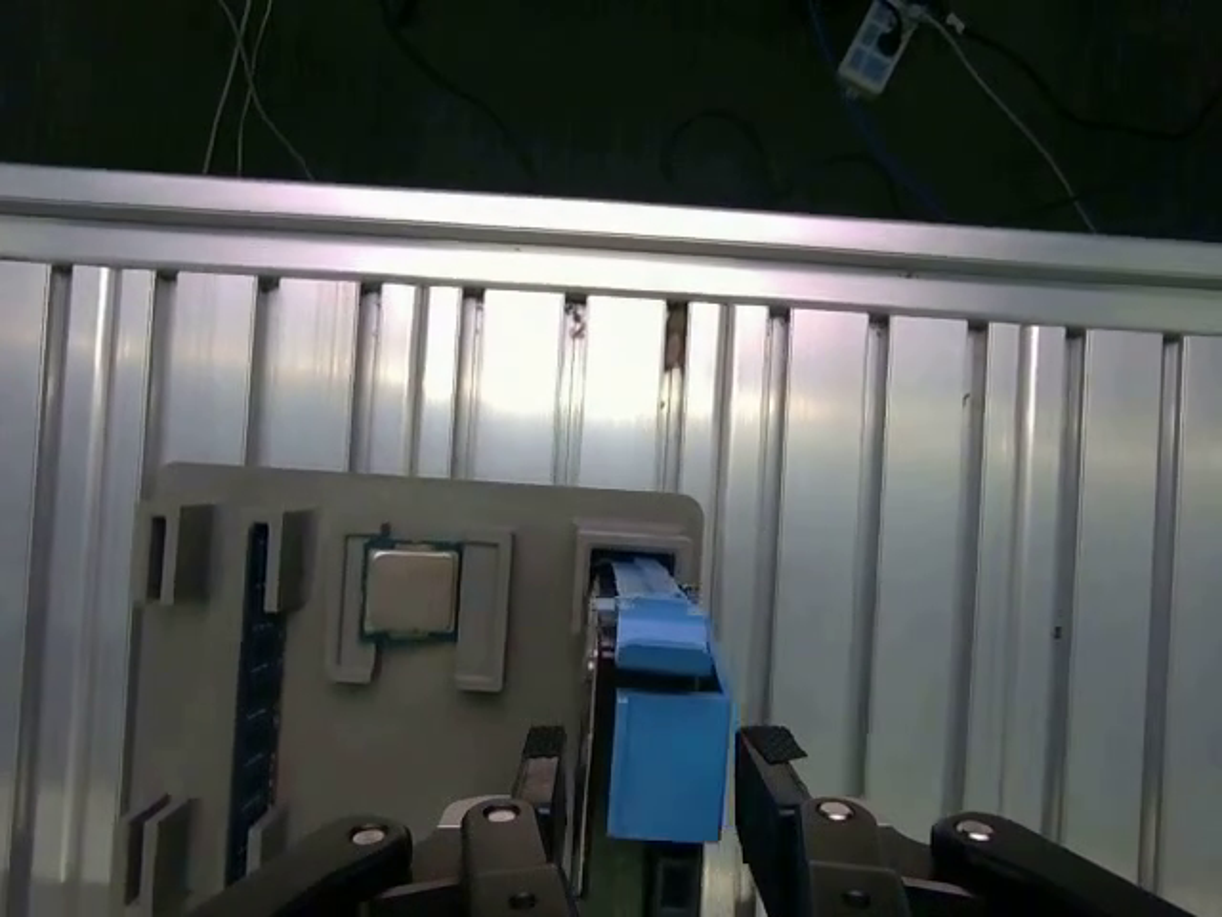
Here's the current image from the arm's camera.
the processor chip aperture needed:
3.3cm
the fixture plate camera distance:
28.2cm
